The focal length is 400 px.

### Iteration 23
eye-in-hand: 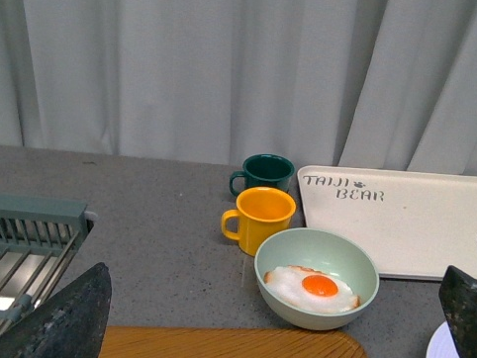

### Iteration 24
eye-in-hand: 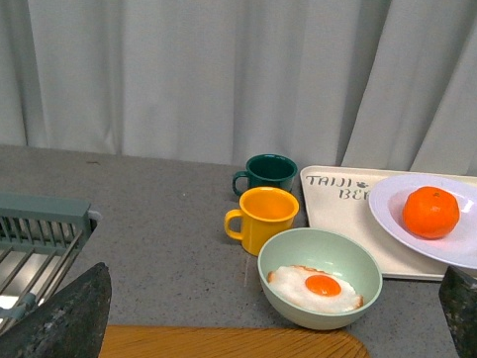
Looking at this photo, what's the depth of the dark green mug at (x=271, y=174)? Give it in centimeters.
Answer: Approx. 62.0 centimetres.
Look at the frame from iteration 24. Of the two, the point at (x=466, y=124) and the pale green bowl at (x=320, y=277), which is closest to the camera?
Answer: The pale green bowl at (x=320, y=277).
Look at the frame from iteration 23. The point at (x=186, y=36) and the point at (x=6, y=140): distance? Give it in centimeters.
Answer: Approx. 41.0 centimetres.
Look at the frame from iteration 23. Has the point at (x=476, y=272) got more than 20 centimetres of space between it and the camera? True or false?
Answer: True.
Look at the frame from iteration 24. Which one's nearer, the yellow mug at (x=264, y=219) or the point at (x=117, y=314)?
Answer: The point at (x=117, y=314).
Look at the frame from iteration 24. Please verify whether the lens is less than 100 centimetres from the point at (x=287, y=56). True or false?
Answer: True.
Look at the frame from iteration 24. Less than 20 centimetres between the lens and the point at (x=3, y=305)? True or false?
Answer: False.
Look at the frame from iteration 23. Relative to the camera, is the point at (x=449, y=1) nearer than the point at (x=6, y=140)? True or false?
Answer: True.
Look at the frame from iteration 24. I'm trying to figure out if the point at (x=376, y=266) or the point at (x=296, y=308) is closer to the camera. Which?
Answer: The point at (x=296, y=308).
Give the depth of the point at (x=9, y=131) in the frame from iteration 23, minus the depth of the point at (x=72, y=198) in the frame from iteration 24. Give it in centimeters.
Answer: 11.5 centimetres.
